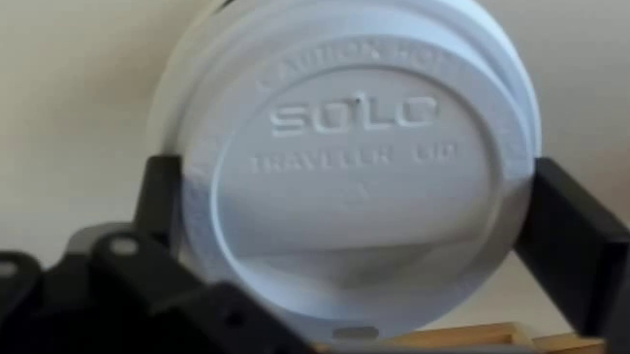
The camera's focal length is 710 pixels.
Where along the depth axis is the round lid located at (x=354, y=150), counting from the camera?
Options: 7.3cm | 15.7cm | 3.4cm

15.7cm

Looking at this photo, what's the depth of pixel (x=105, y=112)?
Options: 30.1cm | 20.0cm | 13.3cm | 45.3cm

30.1cm

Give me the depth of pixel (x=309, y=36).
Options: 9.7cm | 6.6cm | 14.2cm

14.2cm

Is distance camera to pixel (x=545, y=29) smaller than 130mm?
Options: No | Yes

No

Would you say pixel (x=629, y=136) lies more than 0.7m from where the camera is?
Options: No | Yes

No

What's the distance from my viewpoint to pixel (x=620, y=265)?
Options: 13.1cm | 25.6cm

13.1cm

